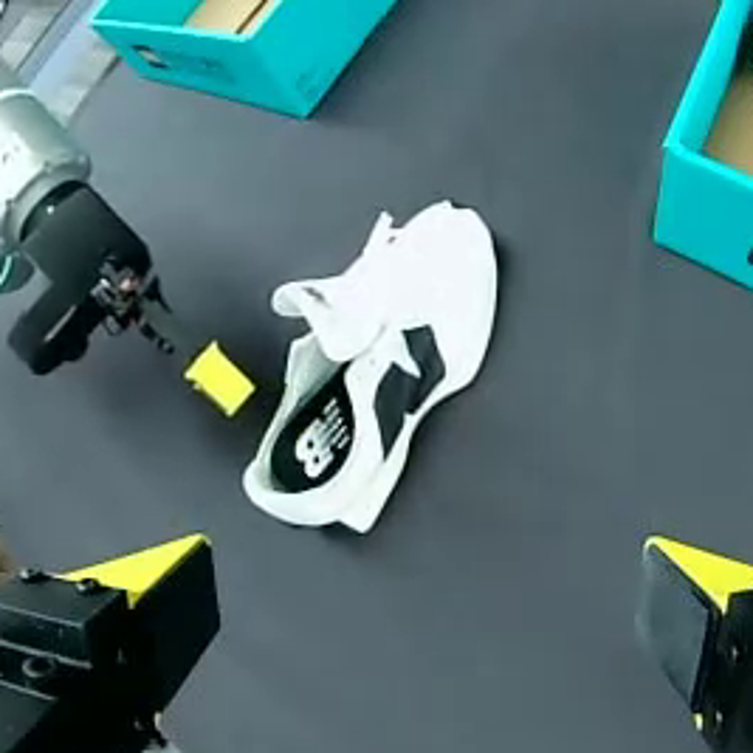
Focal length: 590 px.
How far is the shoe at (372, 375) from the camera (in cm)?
46.6
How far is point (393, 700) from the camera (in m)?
0.43
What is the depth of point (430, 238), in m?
0.47
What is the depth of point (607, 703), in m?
0.38
